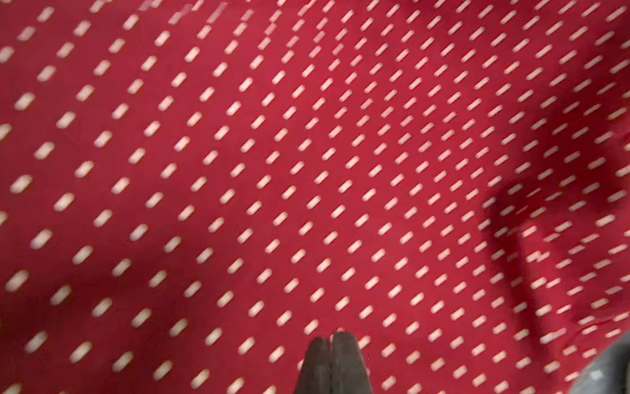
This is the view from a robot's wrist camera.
[INFO] 3D distance between the spot at pixel (229, 324) and the spot at pixel (551, 137): 16.9cm
[INFO] the spot at pixel (484, 322) z-depth: 16.8cm
[INFO] the spot at pixel (484, 322) / the spot at pixel (503, 335) distance: 1.1cm
